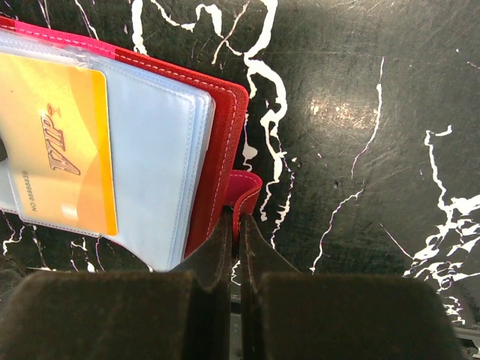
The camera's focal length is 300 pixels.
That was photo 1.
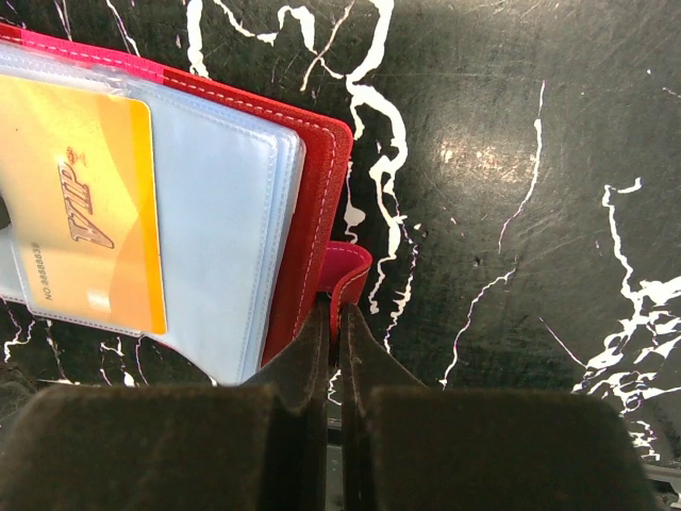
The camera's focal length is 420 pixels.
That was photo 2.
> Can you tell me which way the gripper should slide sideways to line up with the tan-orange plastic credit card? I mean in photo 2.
left
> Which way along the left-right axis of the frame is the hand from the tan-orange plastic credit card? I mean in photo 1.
right
